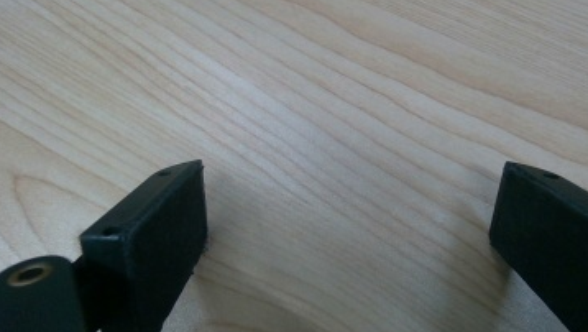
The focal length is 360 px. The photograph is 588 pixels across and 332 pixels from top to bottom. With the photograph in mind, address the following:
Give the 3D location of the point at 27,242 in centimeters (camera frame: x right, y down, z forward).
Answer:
(-7.7, 2.2, 10.7)

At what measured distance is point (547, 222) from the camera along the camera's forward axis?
0.070 m

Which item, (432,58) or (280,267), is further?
(432,58)

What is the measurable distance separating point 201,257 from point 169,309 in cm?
2.8

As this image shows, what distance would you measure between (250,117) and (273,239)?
0.141ft

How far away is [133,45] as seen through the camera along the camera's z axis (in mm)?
140

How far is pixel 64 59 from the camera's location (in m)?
0.139

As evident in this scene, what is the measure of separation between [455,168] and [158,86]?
0.347 ft

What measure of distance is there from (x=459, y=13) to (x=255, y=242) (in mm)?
120

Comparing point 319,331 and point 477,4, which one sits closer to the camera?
point 319,331

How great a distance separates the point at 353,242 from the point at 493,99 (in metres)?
0.072

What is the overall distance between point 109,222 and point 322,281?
56 mm

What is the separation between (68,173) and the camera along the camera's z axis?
11.6 centimetres

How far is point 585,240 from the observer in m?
0.061

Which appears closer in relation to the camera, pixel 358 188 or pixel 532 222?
pixel 532 222

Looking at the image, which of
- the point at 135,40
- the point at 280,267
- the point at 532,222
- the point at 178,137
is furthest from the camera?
the point at 135,40

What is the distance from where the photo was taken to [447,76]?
0.126 meters

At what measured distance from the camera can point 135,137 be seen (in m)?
0.121

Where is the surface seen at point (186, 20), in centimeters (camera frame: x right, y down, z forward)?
(-4.3, -5.8, 14.5)

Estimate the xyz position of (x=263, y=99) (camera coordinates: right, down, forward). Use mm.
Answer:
(-10, -23, 125)

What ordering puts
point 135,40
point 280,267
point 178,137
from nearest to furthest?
point 280,267, point 178,137, point 135,40

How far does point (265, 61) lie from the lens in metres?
0.133

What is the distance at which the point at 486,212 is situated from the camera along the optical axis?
10.2 centimetres
